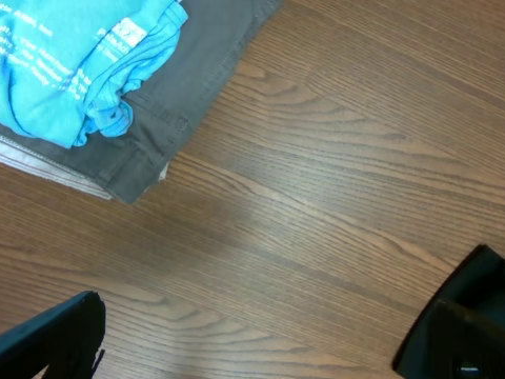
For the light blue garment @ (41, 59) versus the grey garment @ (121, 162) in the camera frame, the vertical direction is up.
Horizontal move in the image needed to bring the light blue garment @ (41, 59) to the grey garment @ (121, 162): right.
